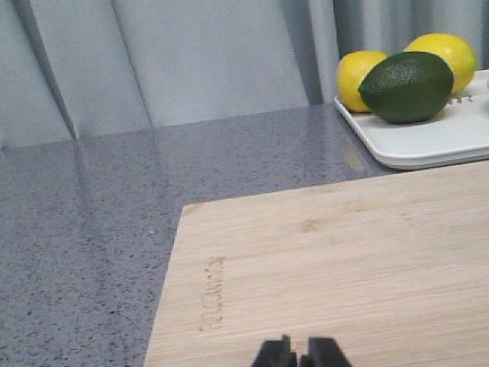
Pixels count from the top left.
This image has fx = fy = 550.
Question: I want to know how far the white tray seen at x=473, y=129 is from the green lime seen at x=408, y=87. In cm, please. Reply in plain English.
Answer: The straight-line distance between the white tray seen at x=473, y=129 and the green lime seen at x=408, y=87 is 6.9 cm.

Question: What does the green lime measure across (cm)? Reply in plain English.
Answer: In reality, the green lime is 8.4 cm wide.

